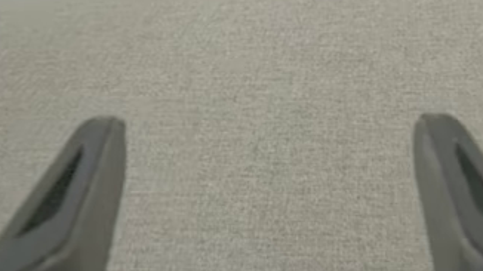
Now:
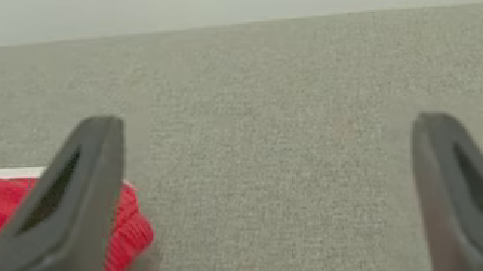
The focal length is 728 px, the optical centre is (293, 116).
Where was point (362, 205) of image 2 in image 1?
out of view
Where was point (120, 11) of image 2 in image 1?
out of view
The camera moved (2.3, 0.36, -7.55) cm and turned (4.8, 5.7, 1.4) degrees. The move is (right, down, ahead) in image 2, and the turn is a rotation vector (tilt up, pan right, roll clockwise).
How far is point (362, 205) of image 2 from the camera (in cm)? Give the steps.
Match in image 1: out of view, so can't triangulate
Depth ≈ 31.9 cm
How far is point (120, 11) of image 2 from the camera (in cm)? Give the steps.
Match in image 1: out of view, so can't triangulate
Depth ≈ 68.3 cm
